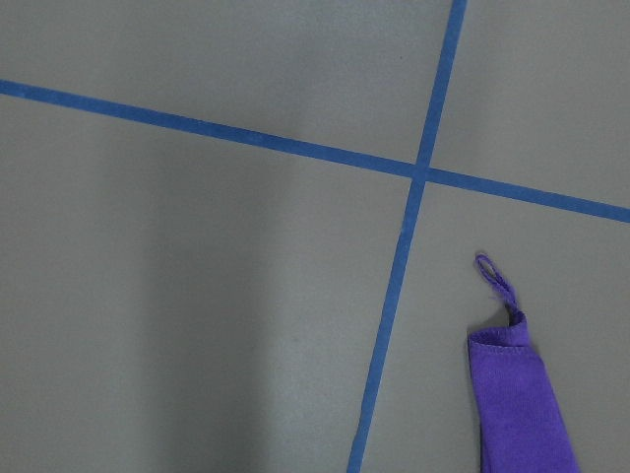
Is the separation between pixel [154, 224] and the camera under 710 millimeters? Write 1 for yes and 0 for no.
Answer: 1
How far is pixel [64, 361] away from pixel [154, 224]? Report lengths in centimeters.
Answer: 12.3 centimeters
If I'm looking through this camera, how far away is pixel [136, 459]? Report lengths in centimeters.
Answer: 34.3 centimeters
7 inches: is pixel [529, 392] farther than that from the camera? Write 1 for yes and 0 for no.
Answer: 1
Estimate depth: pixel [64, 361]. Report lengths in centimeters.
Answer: 33.7 centimeters
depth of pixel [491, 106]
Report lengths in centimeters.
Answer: 32.0 centimeters
